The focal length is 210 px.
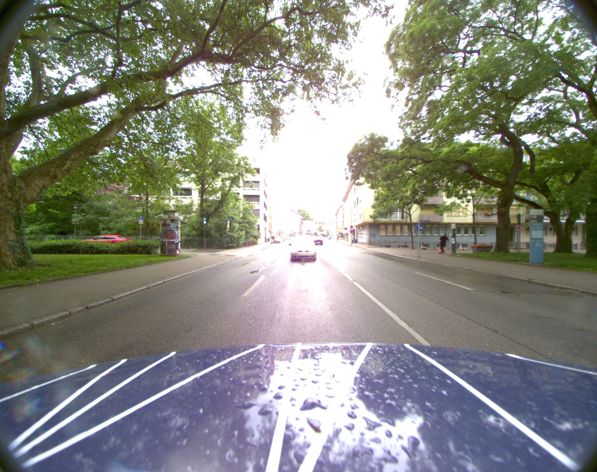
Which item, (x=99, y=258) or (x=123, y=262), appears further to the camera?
(x=99, y=258)

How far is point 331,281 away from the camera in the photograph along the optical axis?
7.55 meters

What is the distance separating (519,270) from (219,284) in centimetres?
1341

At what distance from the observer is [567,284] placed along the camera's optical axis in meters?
7.09

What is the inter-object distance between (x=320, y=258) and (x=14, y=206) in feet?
46.5

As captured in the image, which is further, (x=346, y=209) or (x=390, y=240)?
(x=346, y=209)

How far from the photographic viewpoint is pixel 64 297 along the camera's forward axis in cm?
565

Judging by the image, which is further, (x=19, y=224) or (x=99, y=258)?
(x=99, y=258)

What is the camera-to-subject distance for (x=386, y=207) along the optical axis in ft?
76.9

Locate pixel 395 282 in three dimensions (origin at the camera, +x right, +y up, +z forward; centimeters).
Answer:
(342, -158, 752)

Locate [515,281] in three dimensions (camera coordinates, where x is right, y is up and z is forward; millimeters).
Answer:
(8224, -1647, 8005)

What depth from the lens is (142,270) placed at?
387 inches

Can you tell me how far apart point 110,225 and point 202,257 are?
63.9 ft

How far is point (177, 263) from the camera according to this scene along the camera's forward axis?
1250 centimetres

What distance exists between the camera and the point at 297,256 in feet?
42.3

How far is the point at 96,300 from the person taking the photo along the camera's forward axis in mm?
5468

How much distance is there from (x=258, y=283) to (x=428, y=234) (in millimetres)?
35815

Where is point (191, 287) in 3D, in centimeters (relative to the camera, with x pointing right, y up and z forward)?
(-367, -167, 714)

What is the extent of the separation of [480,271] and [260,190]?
137 ft

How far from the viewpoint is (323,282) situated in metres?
7.53

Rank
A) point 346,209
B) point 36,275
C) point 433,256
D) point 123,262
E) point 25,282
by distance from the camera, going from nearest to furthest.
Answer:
point 25,282 < point 36,275 < point 123,262 < point 433,256 < point 346,209

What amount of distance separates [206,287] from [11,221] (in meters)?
6.87

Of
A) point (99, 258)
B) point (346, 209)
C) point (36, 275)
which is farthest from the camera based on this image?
point (346, 209)
